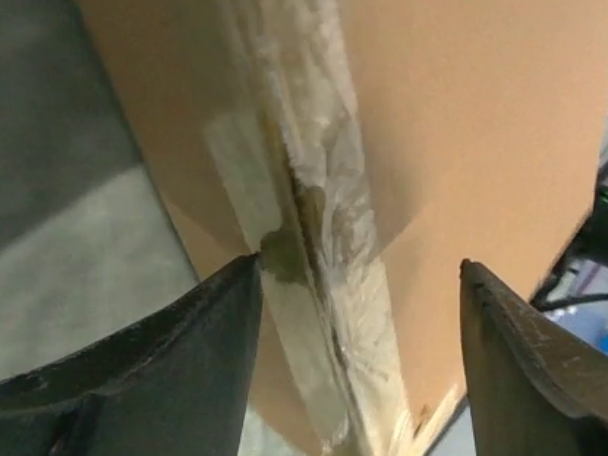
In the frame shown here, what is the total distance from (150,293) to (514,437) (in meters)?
0.13

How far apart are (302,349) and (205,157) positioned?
51 mm

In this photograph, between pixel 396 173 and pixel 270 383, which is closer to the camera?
pixel 396 173

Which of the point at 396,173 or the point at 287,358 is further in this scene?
the point at 287,358

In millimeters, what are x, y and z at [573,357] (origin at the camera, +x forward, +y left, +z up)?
(85, -38, -18)

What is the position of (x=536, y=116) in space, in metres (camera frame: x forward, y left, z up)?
(0.197, -0.076, 0.036)

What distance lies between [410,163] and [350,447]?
7.6 cm

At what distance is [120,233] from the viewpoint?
0.18 m

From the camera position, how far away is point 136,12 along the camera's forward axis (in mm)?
121

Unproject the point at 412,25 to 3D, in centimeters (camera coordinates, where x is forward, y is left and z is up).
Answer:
(12.7, -2.2, 4.2)

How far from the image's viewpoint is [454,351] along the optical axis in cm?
20.4

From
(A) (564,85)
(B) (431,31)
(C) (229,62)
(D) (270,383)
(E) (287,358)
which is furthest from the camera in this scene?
(A) (564,85)

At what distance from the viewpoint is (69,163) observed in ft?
0.52

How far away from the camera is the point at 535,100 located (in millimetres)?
193

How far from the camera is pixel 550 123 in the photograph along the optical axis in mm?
210

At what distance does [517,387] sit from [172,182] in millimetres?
106

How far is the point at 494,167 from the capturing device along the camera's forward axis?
0.602ft

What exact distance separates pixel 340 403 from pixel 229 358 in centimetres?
4.4

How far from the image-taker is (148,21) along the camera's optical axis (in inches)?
4.71

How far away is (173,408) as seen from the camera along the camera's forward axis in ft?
0.30

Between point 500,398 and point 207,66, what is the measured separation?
2.90 inches

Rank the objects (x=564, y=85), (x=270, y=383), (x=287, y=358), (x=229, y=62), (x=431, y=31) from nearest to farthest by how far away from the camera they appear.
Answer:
(x=229, y=62)
(x=431, y=31)
(x=287, y=358)
(x=270, y=383)
(x=564, y=85)

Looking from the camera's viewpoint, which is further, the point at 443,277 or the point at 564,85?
the point at 564,85
